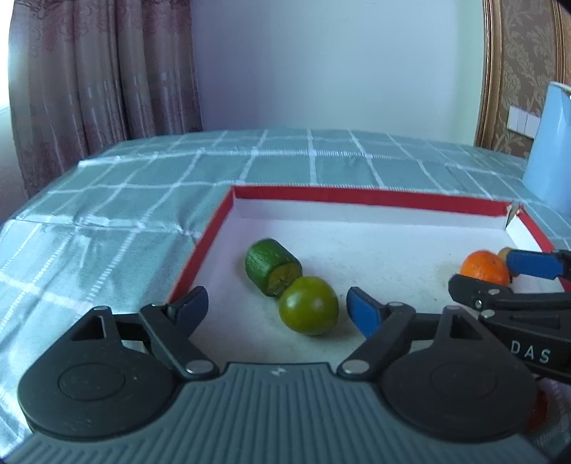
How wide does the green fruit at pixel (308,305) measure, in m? 0.034 meters wide.
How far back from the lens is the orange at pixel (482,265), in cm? About 15.2 centimeters from the camera.
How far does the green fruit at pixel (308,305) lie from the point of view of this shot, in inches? Depth: 5.6 inches.
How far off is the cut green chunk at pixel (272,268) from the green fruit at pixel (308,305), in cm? 3.5 centimeters
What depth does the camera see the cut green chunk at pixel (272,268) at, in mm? Close to 165 millimeters.
